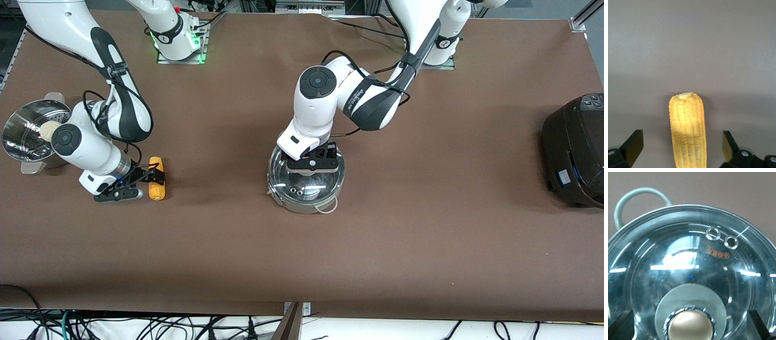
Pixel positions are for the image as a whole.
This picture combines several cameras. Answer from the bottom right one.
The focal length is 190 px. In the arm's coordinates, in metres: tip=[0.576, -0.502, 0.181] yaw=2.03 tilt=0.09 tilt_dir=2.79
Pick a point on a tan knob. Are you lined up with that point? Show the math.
Tan knob: at (690, 332)
Where the gripper would land: (690, 314)
Gap right in the picture ≈ -0.002 m
Gap up in the picture ≈ -0.015 m
Picture right, in the arm's axes = (cos(yaw), sin(yaw)) = (cos(2.03), sin(2.03)) = (-0.443, 0.896)
Picture up, in the arm's axes = (-sin(yaw), cos(yaw)) = (-0.896, -0.443)
Move = gap right × picture right + gap up × picture up = -0.002 × (-0.443, 0.896) + (-0.015) × (-0.896, -0.443) = (0.014, 0.005) m
New position = tip + move = (0.576, -0.502) + (0.014, 0.005) = (0.590, -0.497) m
Length of the move = √(0.014² + 0.005²) = 0.015 m
Lined up (within 0.02 m)? 0.015 < 0.02, so yes
